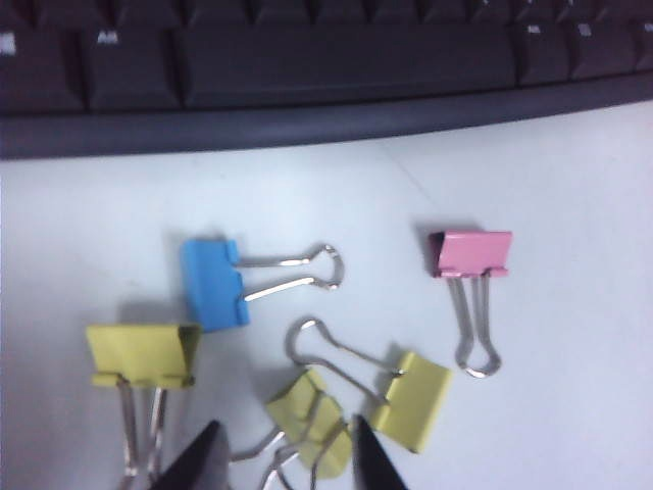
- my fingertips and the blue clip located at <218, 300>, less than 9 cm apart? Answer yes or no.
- yes
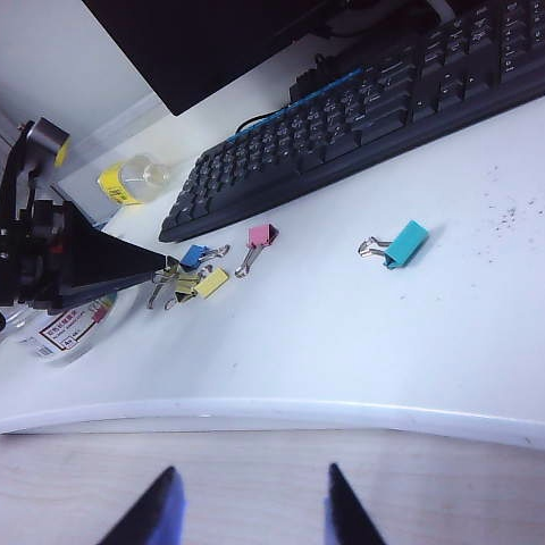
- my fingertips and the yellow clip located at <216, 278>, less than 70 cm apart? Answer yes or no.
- yes
